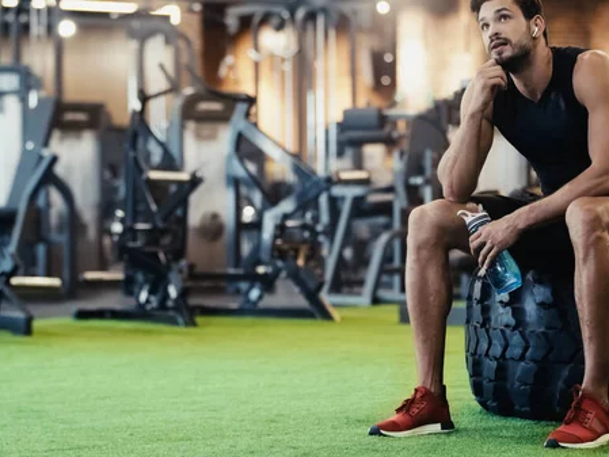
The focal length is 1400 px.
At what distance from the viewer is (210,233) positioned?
30.9ft

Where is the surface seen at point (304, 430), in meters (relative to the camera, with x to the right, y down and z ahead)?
(0.00, 0.44, 3.06)

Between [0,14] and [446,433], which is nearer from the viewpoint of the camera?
[446,433]

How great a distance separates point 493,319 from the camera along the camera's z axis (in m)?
3.24

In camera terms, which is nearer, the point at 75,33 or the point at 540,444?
the point at 540,444

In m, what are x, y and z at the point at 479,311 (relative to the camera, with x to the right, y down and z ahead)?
(0.41, 0.19, 3.29)

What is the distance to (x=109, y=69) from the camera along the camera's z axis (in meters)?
16.2

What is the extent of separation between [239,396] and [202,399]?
0.35 feet

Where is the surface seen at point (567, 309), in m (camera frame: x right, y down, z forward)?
(0.58, 0.18, 3.07)

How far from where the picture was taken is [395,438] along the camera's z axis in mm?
2910

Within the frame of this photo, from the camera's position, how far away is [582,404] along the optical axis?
2813 millimetres

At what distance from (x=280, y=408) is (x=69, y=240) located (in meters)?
5.83

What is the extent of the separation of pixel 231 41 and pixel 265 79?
1.96 ft

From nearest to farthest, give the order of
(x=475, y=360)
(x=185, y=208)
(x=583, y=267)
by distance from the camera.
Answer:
(x=583, y=267), (x=475, y=360), (x=185, y=208)

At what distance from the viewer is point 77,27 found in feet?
52.5

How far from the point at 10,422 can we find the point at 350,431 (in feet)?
2.76

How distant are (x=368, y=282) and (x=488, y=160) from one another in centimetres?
131

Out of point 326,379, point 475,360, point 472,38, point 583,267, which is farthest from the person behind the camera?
point 472,38

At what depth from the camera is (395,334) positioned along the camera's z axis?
6063 millimetres

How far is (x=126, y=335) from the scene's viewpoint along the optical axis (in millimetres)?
6186

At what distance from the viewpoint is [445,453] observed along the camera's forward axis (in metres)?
2.71

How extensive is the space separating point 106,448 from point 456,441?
0.72 meters

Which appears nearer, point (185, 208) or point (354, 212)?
point (185, 208)
